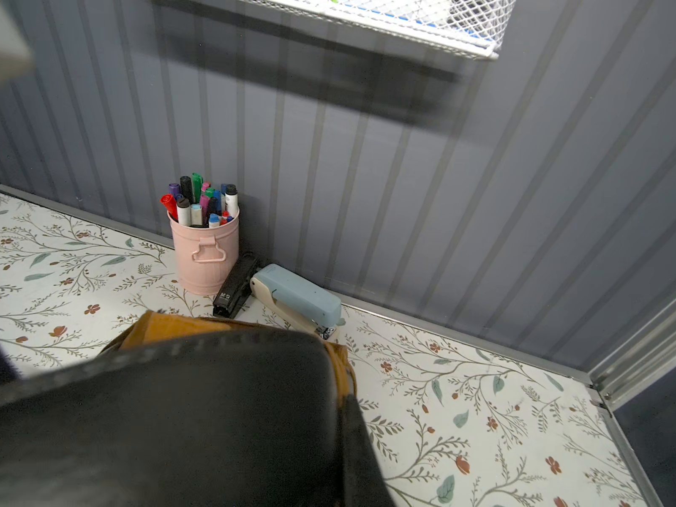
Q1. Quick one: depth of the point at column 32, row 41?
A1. The depth is 40.2 cm.

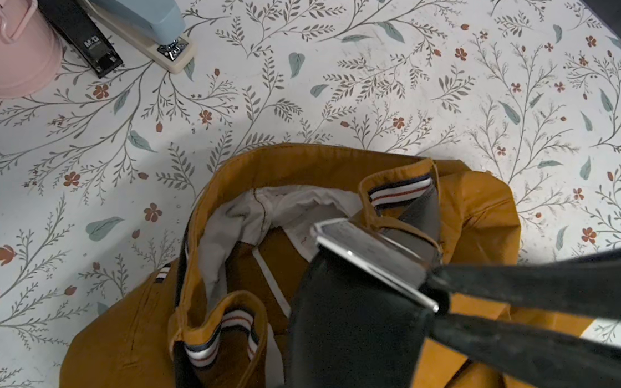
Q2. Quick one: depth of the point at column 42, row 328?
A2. The depth is 32.3 cm.

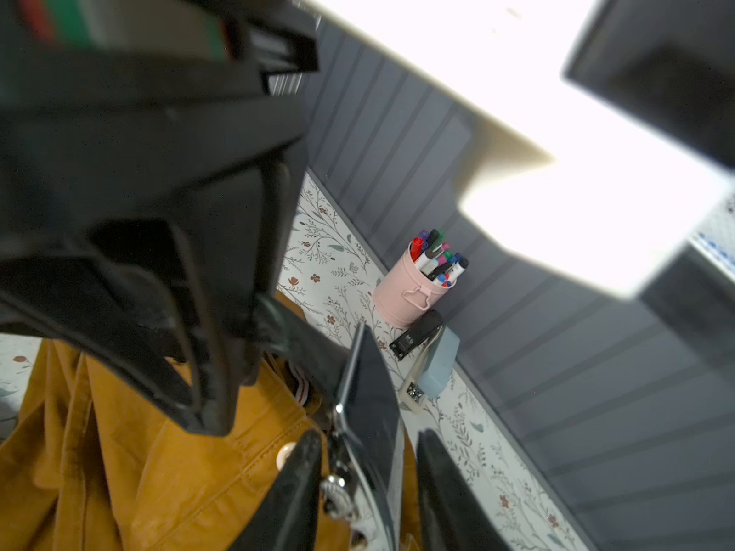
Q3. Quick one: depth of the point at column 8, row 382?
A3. The depth is 26.2 cm.

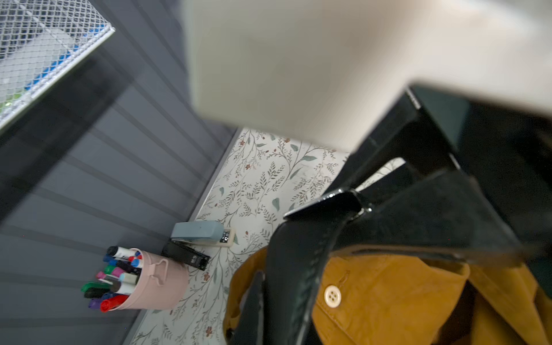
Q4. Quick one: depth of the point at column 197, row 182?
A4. The depth is 53.0 cm.

